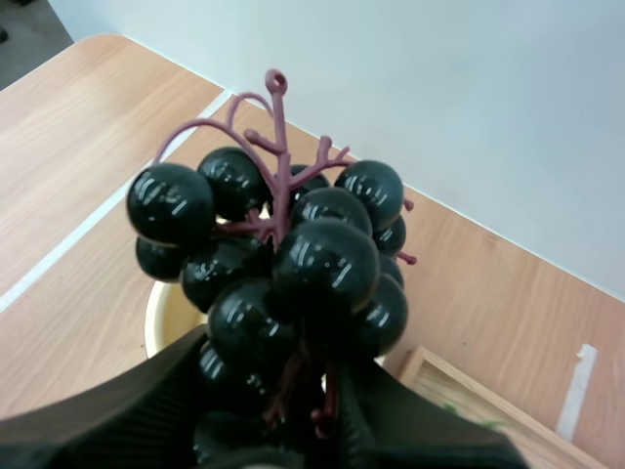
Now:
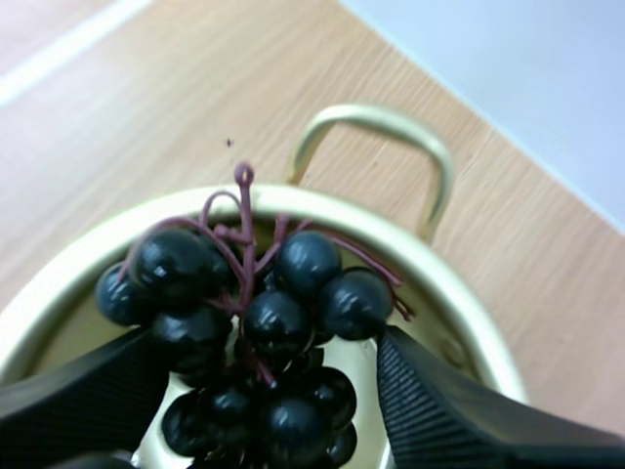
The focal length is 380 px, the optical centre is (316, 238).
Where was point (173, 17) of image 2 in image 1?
[198, 141]
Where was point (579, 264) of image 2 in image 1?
[441, 233]
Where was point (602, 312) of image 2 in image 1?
[457, 256]
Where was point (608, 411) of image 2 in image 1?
[466, 306]
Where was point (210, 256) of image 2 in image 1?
on the gripper
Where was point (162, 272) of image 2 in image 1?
moved
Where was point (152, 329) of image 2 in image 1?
on the gripper
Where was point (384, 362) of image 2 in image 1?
on the gripper
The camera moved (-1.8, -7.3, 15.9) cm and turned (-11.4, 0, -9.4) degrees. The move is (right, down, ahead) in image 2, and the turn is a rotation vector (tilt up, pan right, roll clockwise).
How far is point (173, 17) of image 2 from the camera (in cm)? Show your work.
Match in image 1: (198, 141)
Lens distortion: small
Corrected for the turn = (198, 141) rotated by (11.4, 0, 9.4) degrees = (214, 35)
Parallax in x = 214 - 173 = 41 px
Pixels from centre = 214 - 316 = -102 px
Depth = (focal length * move right - pixels from centre * move ahead) / parallax = (380 * (-1.8) - (-102) * 15.9) / 41 = (-684 - (-1621.8)) / 41 = 937.8 / 41 = 22.9 cm
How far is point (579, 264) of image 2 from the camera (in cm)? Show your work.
Match in image 1: (441, 233)
Lens distortion: small
Corrected for the turn = (441, 233) rotated by (11.4, 0, 9.4) degrees = (449, 178)
Parallax in x = 449 - 579 = -130 px
Pixels from centre = 449 - 316 = 133 px
Depth = (focal length * move right - pixels from centre * move ahead) / parallax = (380 * (-1.8) - 133 * 15.9) / (-130) = (-684 - 2114.7) / (-130) = -2798.7 / (-130) = 21.5 cm
